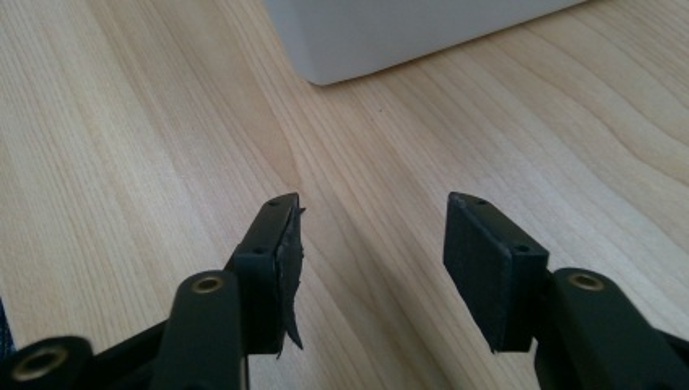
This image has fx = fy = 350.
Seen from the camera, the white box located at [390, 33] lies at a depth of 12.0 cm.
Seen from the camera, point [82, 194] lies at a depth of 14.6 cm.
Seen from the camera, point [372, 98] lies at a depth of 14.1 cm.
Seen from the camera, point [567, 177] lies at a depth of 12.3 cm.
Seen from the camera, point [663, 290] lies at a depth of 11.0 cm.
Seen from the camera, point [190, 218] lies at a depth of 13.6 cm.
